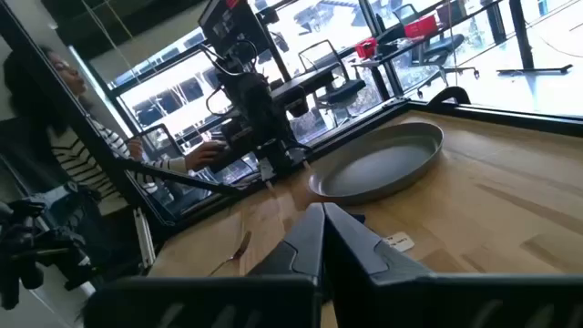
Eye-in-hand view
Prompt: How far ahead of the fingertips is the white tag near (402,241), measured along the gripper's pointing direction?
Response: Roughly 0.209 m ahead of the tips.

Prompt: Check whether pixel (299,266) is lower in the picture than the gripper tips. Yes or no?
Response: Yes.

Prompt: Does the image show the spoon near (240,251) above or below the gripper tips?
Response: In the image, the spoon near (240,251) is below the gripper tips.

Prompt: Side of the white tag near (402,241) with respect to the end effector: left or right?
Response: Confirmed: right.

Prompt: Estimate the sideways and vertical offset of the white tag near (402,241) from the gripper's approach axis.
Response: Move the gripper 0.118 m to the right and 0.158 m down.

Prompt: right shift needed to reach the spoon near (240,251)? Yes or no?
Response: no

